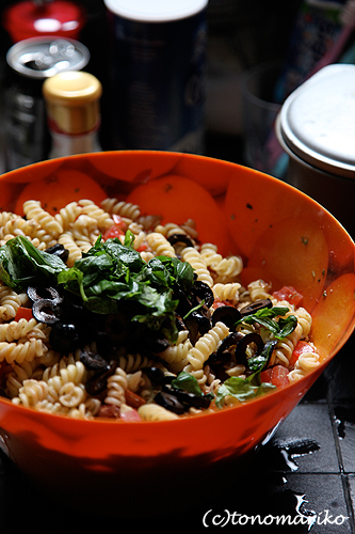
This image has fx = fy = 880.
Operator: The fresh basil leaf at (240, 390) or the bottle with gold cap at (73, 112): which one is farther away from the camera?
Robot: The bottle with gold cap.
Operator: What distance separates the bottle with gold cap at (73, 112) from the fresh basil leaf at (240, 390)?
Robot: Roughly 253 millimetres.
